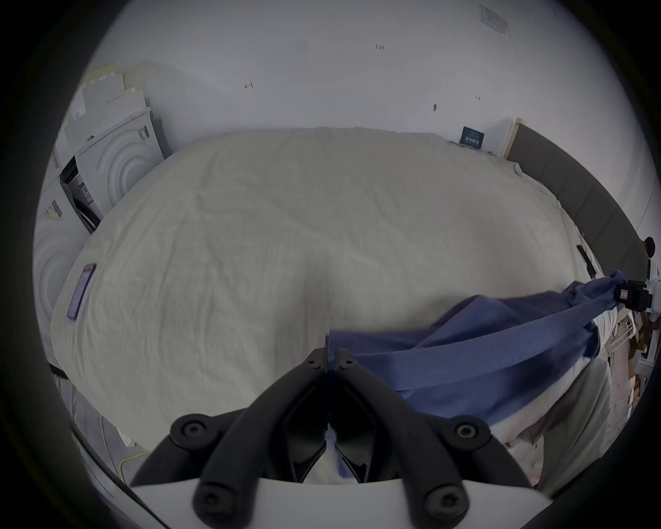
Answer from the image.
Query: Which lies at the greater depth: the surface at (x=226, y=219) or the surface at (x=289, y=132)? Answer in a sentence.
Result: The surface at (x=289, y=132) is further.
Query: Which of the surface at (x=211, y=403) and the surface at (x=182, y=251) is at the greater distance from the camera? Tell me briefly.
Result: Farther: the surface at (x=182, y=251)
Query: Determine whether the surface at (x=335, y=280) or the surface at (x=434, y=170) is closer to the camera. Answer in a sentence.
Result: It looks like the surface at (x=335, y=280) is nearer.
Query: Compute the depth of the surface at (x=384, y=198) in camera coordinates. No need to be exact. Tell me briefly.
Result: About 38 centimetres.
